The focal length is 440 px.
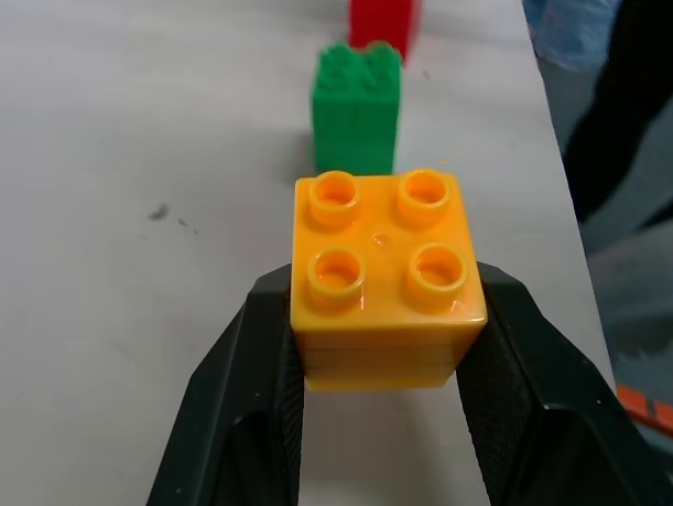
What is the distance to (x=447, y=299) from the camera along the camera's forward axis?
0.071 m

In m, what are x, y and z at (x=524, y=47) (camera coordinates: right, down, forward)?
(0.103, -0.112, 0.236)

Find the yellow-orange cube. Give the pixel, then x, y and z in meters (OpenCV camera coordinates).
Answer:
(386, 275), at (0.009, 0.004, 0.077)

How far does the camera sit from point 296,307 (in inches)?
2.91

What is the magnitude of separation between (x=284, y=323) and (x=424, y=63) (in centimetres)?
19.7

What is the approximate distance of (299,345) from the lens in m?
0.077

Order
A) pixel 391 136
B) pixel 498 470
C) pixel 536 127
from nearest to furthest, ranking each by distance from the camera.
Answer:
1. pixel 498 470
2. pixel 391 136
3. pixel 536 127

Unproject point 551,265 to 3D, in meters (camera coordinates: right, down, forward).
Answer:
(0.074, 0.004, 0.149)

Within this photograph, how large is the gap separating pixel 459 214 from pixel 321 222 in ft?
0.087

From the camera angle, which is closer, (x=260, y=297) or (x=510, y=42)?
(x=260, y=297)

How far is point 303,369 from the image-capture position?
0.085 metres

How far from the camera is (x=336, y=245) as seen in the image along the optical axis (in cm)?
7.4

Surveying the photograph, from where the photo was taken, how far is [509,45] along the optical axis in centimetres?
23.8

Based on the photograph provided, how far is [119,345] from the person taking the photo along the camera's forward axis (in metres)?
0.130

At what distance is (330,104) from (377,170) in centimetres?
3.1

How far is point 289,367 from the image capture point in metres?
0.069

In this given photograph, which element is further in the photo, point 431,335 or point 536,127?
point 536,127

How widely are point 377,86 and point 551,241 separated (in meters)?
0.082
